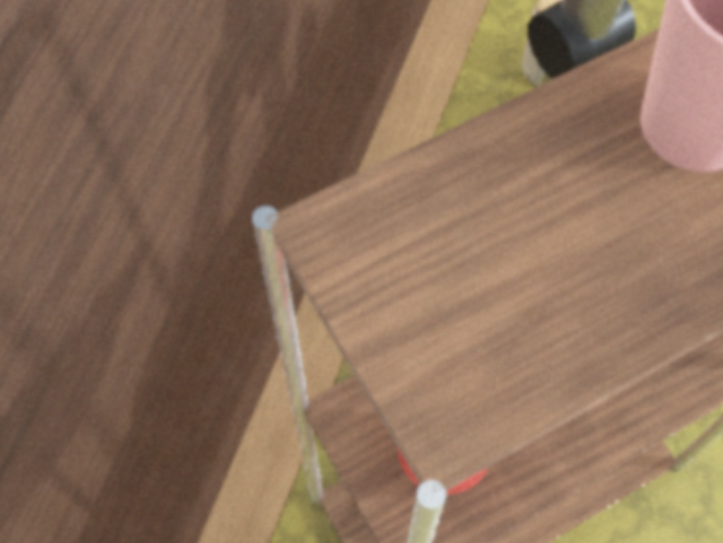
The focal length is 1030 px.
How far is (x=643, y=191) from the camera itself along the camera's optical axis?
0.53 metres

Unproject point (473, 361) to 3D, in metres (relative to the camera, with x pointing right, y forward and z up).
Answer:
(0.053, 0.485, -0.043)

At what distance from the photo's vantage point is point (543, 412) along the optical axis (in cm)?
47.4

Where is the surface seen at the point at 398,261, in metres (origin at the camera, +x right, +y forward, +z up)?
(0.018, 0.508, 0.005)

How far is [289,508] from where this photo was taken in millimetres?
1055

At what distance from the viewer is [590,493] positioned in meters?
1.05

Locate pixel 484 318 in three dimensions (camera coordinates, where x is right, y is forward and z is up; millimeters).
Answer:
(60, 495, -23)

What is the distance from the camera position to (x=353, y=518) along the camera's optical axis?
103.7 centimetres

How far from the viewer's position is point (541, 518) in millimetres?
1035

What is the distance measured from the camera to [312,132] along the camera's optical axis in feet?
5.24

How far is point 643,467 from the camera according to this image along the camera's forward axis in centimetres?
105.8

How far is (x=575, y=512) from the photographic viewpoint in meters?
1.04
